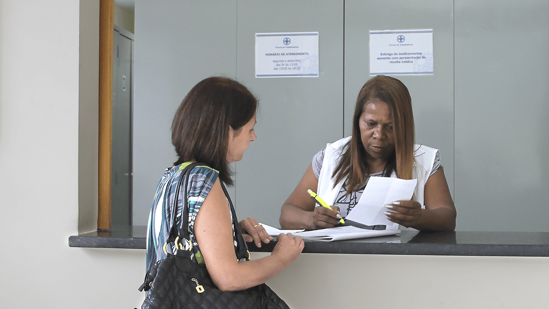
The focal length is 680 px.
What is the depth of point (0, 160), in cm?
206.4
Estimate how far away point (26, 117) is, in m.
2.056
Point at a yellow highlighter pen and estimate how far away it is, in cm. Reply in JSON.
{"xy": [321, 202], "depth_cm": 211.5}
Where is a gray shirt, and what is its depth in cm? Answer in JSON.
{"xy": [355, 195], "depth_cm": 243.9}
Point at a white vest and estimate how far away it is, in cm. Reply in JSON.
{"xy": [336, 151], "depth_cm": 259.8}
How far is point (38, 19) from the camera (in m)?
2.062
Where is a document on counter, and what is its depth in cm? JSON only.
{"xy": [332, 233], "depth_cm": 193.0}
